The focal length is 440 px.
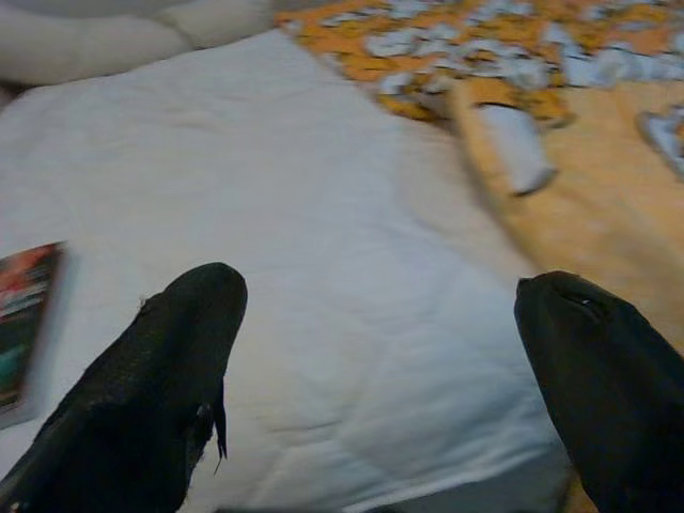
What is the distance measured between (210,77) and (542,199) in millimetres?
801

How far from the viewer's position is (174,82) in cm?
92.4

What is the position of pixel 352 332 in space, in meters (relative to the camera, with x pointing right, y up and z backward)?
(0.004, -0.060, -0.355)

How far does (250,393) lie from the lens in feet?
1.080

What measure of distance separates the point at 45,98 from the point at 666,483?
1248 millimetres

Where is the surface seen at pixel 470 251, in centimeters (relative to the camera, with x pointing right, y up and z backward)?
(11.3, 0.7, -40.1)

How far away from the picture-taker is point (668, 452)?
0.195 ft

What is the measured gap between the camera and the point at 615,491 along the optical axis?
0.223ft

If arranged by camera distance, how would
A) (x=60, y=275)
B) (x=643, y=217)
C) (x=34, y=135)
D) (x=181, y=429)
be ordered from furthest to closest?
1. (x=34, y=135)
2. (x=60, y=275)
3. (x=643, y=217)
4. (x=181, y=429)

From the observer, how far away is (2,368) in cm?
35.1

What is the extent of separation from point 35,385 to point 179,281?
350 mm

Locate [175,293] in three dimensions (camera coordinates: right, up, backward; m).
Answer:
(-0.033, -0.006, -0.083)

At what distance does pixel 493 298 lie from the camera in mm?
365

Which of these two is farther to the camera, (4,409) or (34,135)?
(34,135)

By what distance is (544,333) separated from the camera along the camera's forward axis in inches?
3.49

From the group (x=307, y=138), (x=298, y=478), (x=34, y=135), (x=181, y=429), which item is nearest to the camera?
(x=181, y=429)

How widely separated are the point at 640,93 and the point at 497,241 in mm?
301

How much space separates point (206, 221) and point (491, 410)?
353 mm

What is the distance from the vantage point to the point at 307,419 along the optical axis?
0.321 metres

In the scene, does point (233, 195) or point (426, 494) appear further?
point (233, 195)

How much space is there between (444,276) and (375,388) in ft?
0.384

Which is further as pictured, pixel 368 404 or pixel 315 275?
pixel 315 275

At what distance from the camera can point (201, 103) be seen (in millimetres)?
818
